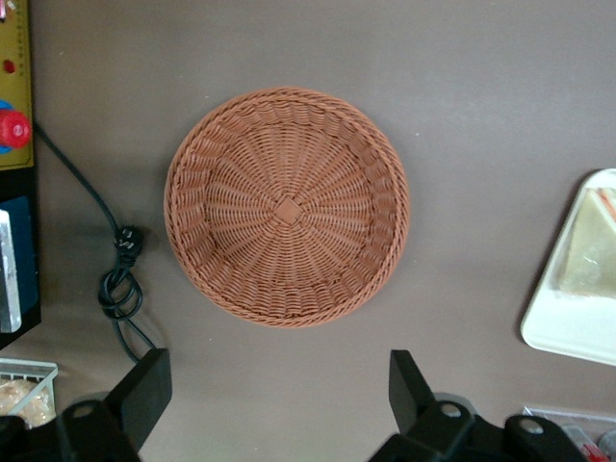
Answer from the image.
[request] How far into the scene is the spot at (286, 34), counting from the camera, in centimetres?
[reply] 44.1
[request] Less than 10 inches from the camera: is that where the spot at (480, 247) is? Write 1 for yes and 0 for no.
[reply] 0
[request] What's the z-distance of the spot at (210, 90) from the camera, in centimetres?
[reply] 45.9
